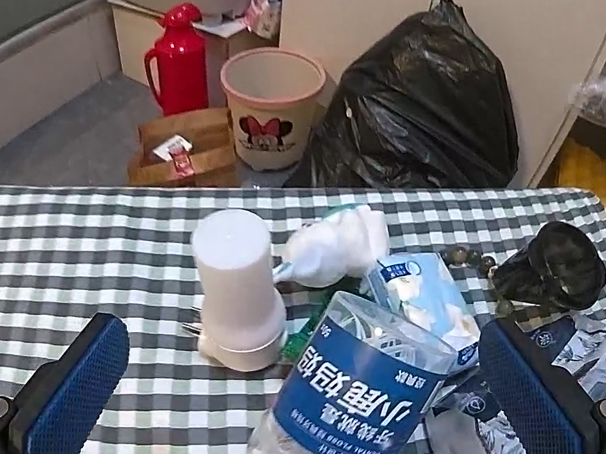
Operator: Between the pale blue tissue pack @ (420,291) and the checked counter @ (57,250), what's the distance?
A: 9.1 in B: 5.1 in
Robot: A: 9.1 in
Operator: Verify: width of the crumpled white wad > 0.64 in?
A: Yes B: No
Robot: A: Yes
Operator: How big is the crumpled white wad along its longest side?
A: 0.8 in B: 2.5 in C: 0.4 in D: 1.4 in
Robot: B: 2.5 in
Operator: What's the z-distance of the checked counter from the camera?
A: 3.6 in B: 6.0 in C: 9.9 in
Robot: C: 9.9 in
